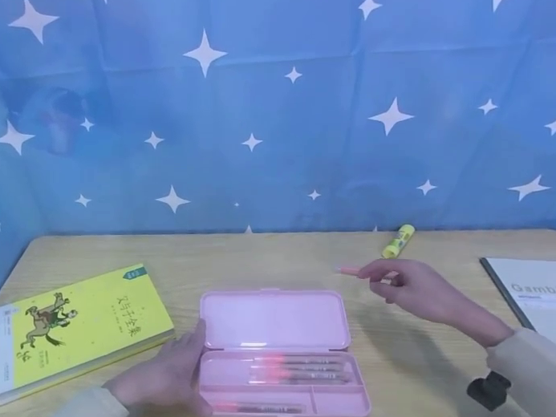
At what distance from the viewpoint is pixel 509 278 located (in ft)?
2.226

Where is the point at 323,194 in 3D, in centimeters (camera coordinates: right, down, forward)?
(7.8, -2.7, 70.2)

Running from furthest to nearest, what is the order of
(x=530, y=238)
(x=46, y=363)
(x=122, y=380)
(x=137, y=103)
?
(x=530, y=238) → (x=137, y=103) → (x=46, y=363) → (x=122, y=380)

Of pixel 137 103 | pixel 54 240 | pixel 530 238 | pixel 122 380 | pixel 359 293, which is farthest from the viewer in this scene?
pixel 530 238

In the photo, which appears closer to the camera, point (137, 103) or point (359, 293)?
point (137, 103)

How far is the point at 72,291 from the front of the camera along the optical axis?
0.558m

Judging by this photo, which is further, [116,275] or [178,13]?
[116,275]

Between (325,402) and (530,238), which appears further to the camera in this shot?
(530,238)

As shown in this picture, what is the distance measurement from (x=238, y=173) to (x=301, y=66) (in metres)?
0.207

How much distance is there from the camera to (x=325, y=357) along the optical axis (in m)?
0.512

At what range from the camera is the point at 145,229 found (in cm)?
70.7

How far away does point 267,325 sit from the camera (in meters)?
0.531

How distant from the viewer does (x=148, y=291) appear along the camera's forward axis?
566 mm

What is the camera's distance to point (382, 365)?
533mm

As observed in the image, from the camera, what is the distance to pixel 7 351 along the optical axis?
454 mm

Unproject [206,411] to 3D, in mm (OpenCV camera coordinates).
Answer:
(-81, 255, 418)

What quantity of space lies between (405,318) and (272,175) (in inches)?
12.38

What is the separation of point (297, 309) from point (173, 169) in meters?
0.321

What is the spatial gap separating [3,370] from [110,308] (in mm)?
159

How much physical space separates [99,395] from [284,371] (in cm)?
23.5

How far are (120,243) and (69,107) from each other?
0.971ft

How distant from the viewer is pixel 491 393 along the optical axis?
44.1 centimetres

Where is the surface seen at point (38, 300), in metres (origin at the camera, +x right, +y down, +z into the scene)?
(-0.377, 0.163, 0.540)
